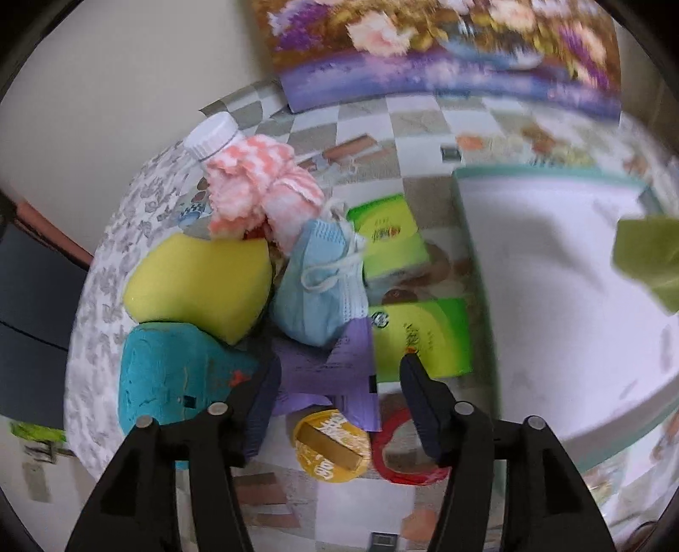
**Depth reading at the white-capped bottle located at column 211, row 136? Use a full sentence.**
In this image, the depth of the white-capped bottle located at column 211, row 136 is roughly 167 mm.

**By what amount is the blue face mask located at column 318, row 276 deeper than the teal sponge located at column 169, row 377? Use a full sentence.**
The front-to-back separation from the teal sponge located at column 169, row 377 back to the blue face mask located at column 318, row 276 is 49 mm.

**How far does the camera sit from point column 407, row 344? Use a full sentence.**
Looking through the camera, point column 407, row 344 is about 143 mm away.

